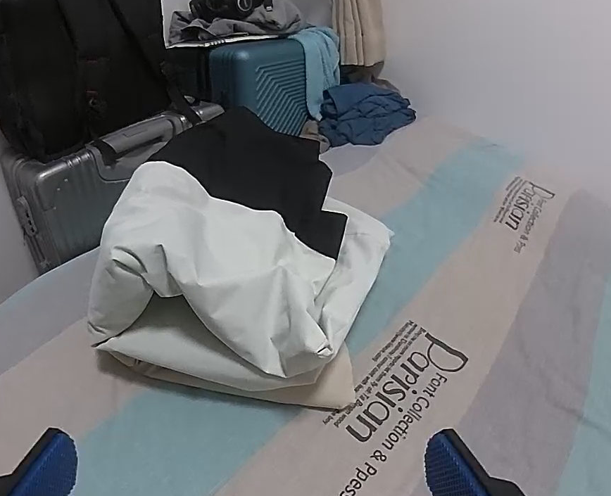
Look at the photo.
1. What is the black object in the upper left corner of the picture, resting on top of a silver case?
A black bag
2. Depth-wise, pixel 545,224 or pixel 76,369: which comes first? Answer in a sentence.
Pixel 76,369 is in front.
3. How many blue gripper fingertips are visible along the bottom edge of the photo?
Two
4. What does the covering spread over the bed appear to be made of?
Fabric
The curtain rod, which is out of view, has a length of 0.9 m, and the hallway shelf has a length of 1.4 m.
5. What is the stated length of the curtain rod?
0.9 m
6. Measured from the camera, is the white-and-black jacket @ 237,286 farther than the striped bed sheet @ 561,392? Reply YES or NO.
NO
